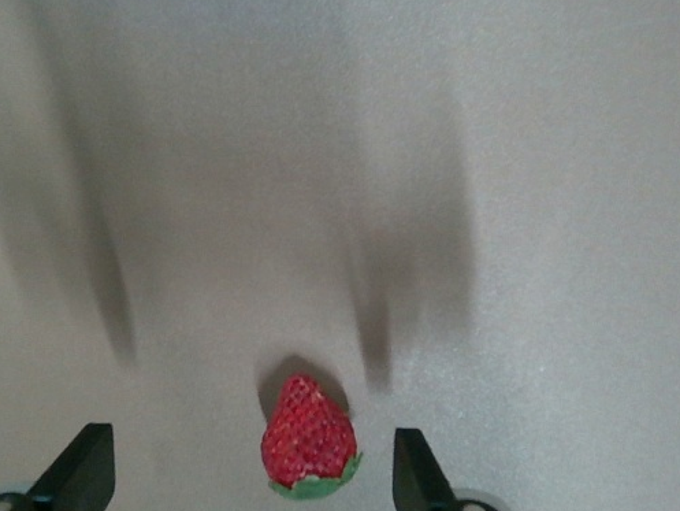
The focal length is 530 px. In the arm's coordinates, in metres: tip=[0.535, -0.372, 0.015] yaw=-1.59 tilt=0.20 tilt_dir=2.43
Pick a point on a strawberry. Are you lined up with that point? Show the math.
Strawberry: pixel (308, 441)
Going straight down, the gripper lands at: (256, 455)
Error right in the image ≈ 0.017 m
Error up in the image ≈ 0.009 m
Image right, in the arm's axes = (cos(yaw), sin(yaw)) = (cos(-1.59), sin(-1.59)) = (-0.019, -1.000)
Image up, in the arm's axes = (-sin(yaw), cos(yaw)) = (1.000, -0.019)
Move = error right × image right + error up × image up = 0.017 × (-0.019, -1.000) + 0.009 × (1.000, -0.019) = (0.009, -0.017) m
Target = tip + move = (0.535, -0.372) + (0.009, -0.017) = (0.544, -0.389) m
Distance to move = √(0.009² + (-0.017)²) = 0.019 m
Lined up (within 0.02 m)? 0.019 < 0.02, so yes
